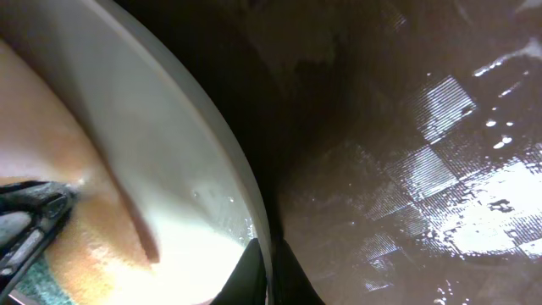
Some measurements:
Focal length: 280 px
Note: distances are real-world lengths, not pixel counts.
**Question:** Distance, pixel 106,103 to pixel 107,268? A rough figure will do. Reply in plain English.
**Answer:** The direct distance between pixel 106,103 and pixel 107,268 works out to 4 in.

**Question:** how far away is the wet tray floor at 423,169 from the camera in this shot
A rough figure will do. Reply in plain English.
**Answer:** Looking through the camera, the wet tray floor at 423,169 is about 3 in away.

**Question:** Work out how far pixel 106,103 is from the camera's viewpoint. A rough figure will do. Reply in plain English.
**Answer:** The depth at pixel 106,103 is 4 in.

**Question:** 6 in — is pixel 340,137 closer than that to the camera?
**Answer:** Yes.

**Question:** What's the distance from my viewpoint to pixel 342,107? A rough figure will do. Reply in plain English.
**Answer:** The camera sees pixel 342,107 at a depth of 3 in.

**Question:** How far from the camera would you say pixel 80,187 is? A rough figure will do. Reply in plain English.
**Answer:** The camera sees pixel 80,187 at a depth of 5 in.

